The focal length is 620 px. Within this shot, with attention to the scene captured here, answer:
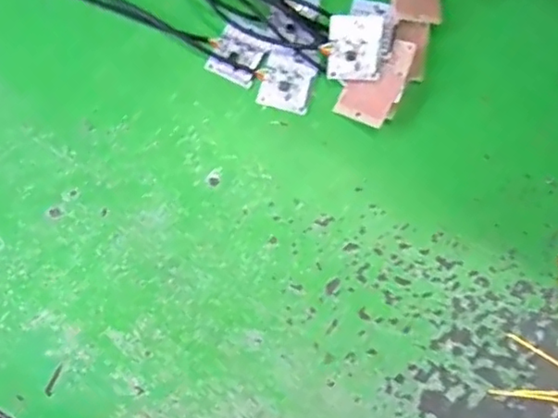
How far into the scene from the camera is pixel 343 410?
286 millimetres

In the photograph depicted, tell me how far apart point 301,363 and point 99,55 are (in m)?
0.182

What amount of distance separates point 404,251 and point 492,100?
0.091 meters

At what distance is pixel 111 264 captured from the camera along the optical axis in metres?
0.292

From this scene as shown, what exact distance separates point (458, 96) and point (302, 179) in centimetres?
9.2

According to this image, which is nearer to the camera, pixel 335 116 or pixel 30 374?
pixel 30 374

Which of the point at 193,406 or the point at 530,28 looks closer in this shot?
the point at 193,406

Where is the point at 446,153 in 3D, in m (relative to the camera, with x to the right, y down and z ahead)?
(0.084, -0.028, 0.312)

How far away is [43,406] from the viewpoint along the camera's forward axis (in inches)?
11.00

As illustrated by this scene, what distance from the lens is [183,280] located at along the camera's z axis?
29.1 cm

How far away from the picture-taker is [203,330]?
288 millimetres

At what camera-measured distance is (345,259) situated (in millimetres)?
298

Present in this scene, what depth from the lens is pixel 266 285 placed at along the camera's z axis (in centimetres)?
29.4

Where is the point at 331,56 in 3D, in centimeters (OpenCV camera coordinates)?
(2.6, -7.6, 31.0)

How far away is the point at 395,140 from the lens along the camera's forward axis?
0.311m

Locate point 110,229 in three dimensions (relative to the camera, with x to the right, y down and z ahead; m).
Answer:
(-0.081, 0.010, 0.294)

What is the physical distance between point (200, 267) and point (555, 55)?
0.211 meters

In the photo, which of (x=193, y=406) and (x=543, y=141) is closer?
(x=193, y=406)

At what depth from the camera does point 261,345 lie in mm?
288

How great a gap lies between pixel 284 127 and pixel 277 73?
2.8 centimetres

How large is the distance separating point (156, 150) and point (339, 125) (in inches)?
3.62
